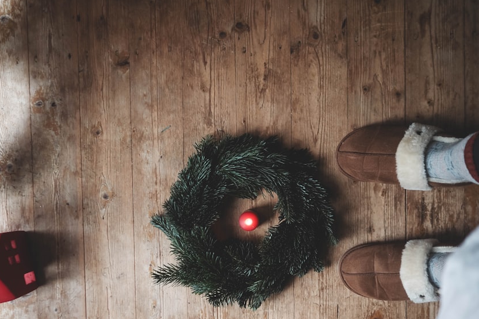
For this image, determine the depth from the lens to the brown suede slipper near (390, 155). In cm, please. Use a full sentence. The picture puts the brown suede slipper near (390, 155) at a depth of 67.4 cm.
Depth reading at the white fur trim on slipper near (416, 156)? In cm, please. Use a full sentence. The white fur trim on slipper near (416, 156) has a depth from the camera of 65.1 cm.
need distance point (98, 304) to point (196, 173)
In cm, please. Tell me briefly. The estimated distance from point (196, 173) to point (98, 304) is 30.8 cm.
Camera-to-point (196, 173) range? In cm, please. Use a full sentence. In this image, the depth of point (196, 173) is roughly 67.5 cm.
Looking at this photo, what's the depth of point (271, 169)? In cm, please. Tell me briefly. Point (271, 169) appears at a camera distance of 66.0 cm.
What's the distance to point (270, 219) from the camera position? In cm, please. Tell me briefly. Looking through the camera, point (270, 219) is about 72.6 cm away.
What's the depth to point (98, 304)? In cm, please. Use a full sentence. The distance between the camera and point (98, 304) comes out to 75.5 cm.
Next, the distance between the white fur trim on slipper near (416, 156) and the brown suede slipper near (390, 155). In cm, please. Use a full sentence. A string stretched from the white fur trim on slipper near (416, 156) to the brown suede slipper near (390, 155) would measure 3.8 cm.
